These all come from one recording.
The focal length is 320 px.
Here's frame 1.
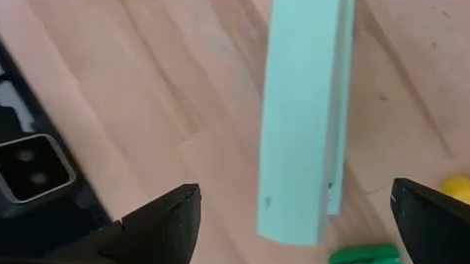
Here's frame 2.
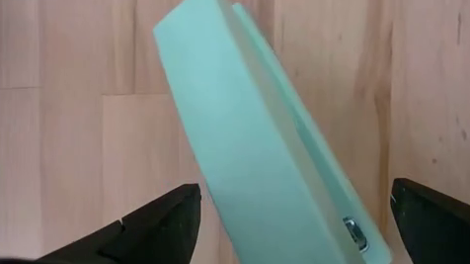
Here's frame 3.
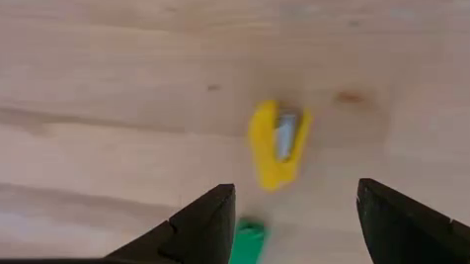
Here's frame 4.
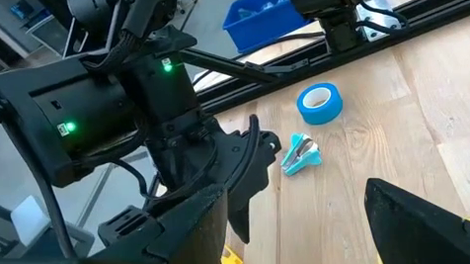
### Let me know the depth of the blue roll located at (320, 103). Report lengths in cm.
44.9

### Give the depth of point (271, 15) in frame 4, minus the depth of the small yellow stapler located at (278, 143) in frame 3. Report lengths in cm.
194.7

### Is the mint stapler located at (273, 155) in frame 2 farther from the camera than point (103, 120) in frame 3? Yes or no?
no

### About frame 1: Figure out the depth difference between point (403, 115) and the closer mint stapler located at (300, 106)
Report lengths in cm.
2.8

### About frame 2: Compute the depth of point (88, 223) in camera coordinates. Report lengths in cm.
17.4

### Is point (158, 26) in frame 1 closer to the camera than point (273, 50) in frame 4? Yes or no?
yes

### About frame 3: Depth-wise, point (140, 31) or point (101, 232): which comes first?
point (140, 31)

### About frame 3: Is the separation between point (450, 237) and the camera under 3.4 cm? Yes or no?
no

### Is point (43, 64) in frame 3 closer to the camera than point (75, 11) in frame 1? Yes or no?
yes

